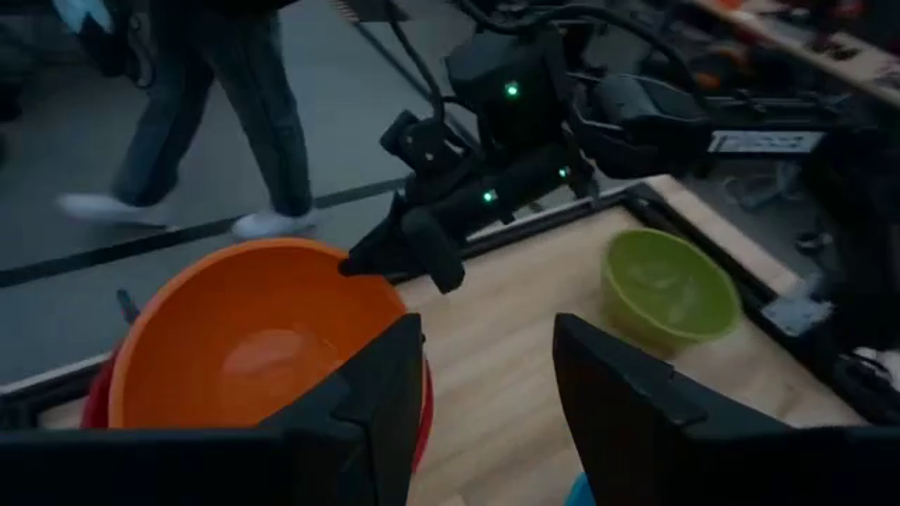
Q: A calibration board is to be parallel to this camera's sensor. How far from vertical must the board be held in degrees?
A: 45
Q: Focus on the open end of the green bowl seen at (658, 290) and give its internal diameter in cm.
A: 17
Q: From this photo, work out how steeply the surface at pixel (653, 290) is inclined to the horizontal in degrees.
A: 30
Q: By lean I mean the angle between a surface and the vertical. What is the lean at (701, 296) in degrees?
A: 42
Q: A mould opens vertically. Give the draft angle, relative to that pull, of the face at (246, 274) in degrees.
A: 13
